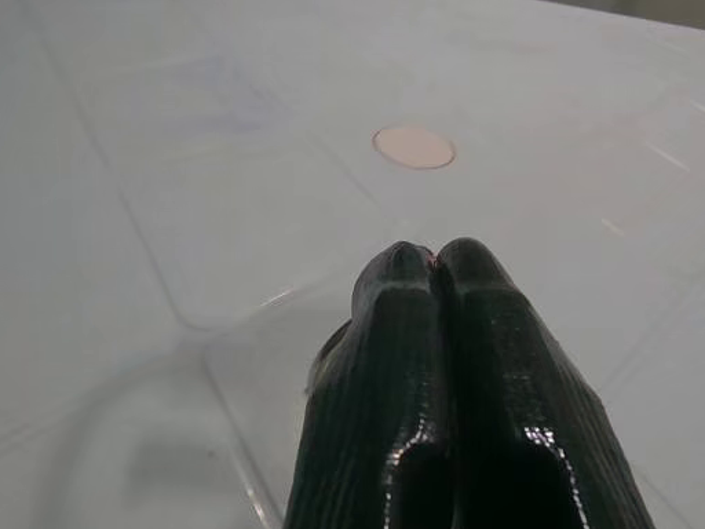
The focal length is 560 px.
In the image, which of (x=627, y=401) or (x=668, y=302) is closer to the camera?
(x=627, y=401)

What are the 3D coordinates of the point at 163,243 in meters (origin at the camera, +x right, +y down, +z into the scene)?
(-0.078, -0.009, 0.236)

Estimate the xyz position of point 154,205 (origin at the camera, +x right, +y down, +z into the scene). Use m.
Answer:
(-0.088, -0.026, 0.254)

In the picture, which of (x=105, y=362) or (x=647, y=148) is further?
(x=647, y=148)

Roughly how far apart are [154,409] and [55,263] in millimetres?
81

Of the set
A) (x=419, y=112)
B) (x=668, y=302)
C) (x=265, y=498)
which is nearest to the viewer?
(x=265, y=498)

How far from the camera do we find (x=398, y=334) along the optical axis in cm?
6.6

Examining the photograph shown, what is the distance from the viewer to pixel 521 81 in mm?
424

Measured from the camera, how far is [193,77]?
358 mm

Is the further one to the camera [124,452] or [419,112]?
[419,112]

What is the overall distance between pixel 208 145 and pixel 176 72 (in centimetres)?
9.5

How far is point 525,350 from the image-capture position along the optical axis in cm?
6.5

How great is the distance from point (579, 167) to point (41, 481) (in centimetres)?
30.2

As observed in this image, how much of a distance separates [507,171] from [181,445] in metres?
0.227

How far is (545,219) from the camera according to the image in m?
0.281

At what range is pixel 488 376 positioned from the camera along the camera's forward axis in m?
0.063

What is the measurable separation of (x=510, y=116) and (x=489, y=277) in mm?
321

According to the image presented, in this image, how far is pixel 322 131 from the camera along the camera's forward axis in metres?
0.323

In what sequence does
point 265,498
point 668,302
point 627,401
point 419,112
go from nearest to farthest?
1. point 265,498
2. point 627,401
3. point 668,302
4. point 419,112

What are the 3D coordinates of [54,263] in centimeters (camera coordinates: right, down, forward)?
(-11.4, 0.0, 22.1)

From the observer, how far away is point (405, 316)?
0.225ft

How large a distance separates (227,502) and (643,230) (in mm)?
240

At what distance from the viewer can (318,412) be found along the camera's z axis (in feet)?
0.212
